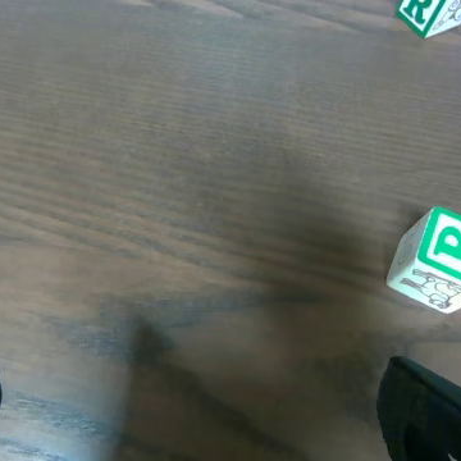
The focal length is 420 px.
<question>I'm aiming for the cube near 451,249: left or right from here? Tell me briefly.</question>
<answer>Relative to my fingers, the cube near 451,249 is on my right.</answer>
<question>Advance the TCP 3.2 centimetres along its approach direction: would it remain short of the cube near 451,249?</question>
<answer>Yes</answer>
